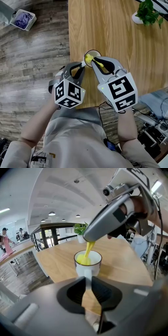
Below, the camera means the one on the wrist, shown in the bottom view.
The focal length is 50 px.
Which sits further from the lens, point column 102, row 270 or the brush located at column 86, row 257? Point column 102, row 270.
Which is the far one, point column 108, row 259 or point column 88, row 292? Point column 108, row 259.
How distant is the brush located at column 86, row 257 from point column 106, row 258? 0.209 meters.
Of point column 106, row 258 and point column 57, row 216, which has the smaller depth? Point column 106, row 258.
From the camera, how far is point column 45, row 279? 0.905 meters.
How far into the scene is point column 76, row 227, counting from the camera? 0.516 meters.
